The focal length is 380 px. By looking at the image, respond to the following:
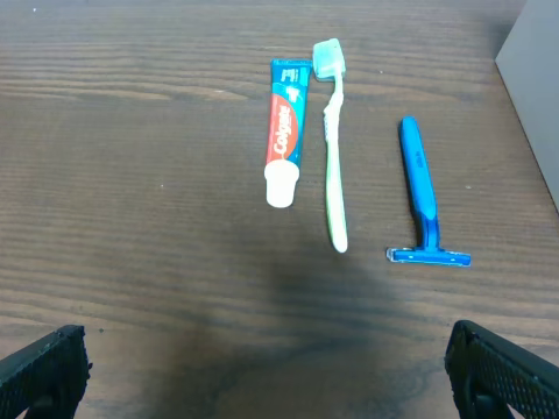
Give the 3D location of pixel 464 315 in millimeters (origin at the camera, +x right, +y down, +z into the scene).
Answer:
(96, 56, 203)

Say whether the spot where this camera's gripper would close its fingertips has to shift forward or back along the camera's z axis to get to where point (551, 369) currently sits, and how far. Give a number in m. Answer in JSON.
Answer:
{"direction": "back", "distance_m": 0.025}

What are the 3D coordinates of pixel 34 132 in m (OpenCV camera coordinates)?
(-0.187, -0.059, 0.277)

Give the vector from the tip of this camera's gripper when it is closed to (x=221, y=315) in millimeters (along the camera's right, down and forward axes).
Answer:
(-25, 23, 106)

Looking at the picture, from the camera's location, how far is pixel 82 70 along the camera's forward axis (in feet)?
1.044

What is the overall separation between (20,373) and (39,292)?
16.5cm

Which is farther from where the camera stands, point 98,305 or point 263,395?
point 98,305

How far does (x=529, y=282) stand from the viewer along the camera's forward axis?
8.39 inches

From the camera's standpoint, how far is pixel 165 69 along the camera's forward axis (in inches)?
12.50

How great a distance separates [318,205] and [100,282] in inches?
5.42

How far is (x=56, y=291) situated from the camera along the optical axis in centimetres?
20.7

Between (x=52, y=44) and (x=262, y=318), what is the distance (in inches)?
12.77

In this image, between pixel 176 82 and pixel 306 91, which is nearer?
pixel 306 91

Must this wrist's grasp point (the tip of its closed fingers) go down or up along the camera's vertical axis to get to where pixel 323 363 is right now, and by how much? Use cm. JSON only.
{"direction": "down", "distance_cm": 4.3}

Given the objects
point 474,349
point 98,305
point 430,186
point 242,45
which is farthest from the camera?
point 242,45

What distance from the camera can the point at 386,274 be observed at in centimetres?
21.5

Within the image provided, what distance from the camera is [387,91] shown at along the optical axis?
301mm

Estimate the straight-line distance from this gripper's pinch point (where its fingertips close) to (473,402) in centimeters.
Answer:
4.8

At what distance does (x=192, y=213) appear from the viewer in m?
0.237

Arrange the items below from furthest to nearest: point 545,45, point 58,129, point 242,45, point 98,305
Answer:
point 242,45
point 58,129
point 545,45
point 98,305

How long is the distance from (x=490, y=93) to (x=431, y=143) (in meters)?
0.078

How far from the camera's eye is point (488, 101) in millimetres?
294

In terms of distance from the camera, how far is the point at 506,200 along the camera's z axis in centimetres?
24.3

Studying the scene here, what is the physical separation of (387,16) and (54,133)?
311 mm

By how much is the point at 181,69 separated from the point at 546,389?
0.321 metres

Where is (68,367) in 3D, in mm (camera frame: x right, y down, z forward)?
(-49, 36, 84)

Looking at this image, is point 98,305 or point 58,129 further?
point 58,129
